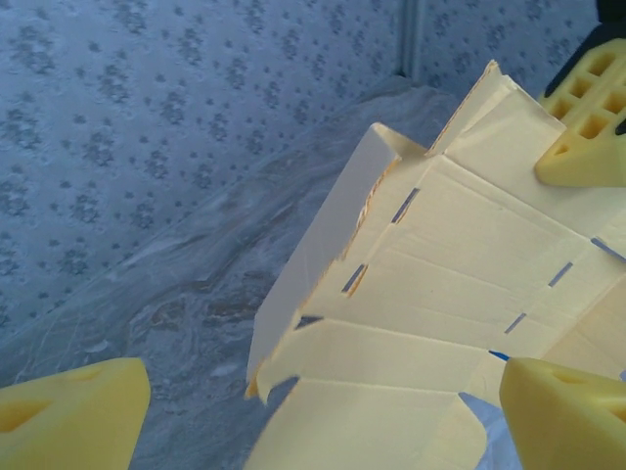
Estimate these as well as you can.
Prompt: Camera distance of the spot at pixel [343, 71]?
(A) 196 mm
(B) 768 mm
(C) 388 mm
Response: (B) 768 mm

Prompt: Could you check if the sheet at [430, 294] is closer to the camera than 400 mm?
(A) No
(B) Yes
Response: (B) Yes

Prompt: Quick one: depth of the spot at pixel [201, 55]?
(A) 541 mm
(B) 66 mm
(C) 133 mm
(D) 268 mm
Response: (A) 541 mm

